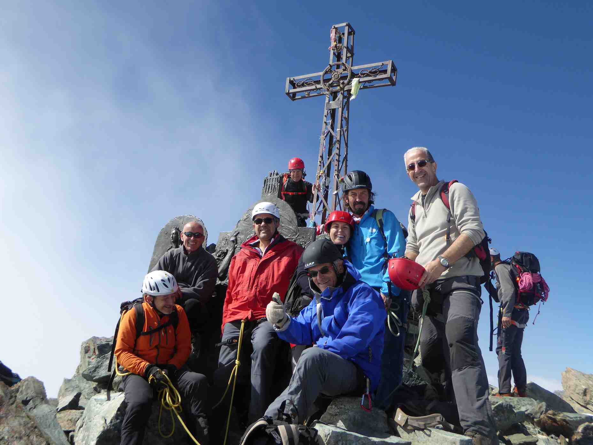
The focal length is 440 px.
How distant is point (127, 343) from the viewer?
5.40 m

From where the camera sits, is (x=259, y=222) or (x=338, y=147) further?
(x=338, y=147)

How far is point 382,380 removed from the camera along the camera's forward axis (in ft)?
16.4

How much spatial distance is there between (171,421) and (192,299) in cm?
171

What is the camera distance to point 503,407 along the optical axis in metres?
6.58

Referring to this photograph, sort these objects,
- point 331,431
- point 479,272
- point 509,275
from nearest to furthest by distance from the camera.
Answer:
point 331,431 → point 479,272 → point 509,275

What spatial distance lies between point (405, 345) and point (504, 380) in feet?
11.0

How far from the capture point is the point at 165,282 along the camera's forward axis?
5.79 metres

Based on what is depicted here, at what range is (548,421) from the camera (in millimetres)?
6946

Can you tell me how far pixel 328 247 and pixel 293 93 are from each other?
11.5 metres

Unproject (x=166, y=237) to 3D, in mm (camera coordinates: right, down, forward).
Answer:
(-2798, 315, 9614)

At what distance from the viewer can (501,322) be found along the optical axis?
30.0ft

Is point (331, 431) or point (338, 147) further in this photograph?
point (338, 147)

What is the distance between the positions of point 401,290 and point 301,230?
11.1ft

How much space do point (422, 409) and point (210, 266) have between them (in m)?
3.81

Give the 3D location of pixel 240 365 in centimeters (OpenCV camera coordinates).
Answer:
(-70, 178, 552)

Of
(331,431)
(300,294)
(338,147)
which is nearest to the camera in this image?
(331,431)

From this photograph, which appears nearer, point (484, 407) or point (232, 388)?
point (484, 407)

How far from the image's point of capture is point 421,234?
203 inches

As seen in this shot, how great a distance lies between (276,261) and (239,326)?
99cm

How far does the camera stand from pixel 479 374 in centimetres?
417

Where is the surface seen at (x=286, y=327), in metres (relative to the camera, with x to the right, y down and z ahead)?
(-0.10, 1.09, 4.60)

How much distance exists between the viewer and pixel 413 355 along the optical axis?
5168 millimetres
